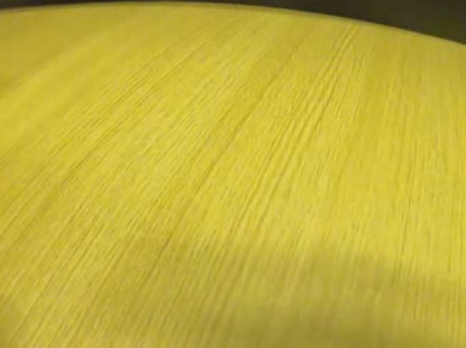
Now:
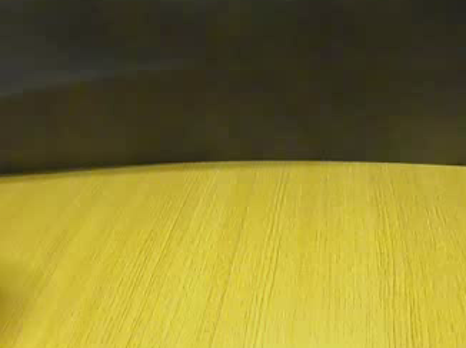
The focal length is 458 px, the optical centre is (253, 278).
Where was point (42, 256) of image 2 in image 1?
[22, 66]
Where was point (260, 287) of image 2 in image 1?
[297, 122]
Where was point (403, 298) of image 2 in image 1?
out of view
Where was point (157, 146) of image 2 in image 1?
out of view
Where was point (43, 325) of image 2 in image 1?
out of view
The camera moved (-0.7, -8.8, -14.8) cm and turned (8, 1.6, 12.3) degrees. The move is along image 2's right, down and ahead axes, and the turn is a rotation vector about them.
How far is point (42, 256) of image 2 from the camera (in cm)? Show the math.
Same point in image 1: (22, 66)
Lens distortion: too large to triangulate
Estimated depth ≈ 50.9 cm
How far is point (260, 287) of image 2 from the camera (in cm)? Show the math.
Same point in image 1: (297, 122)
Lens distortion: too large to triangulate
Estimated depth ≈ 44.4 cm
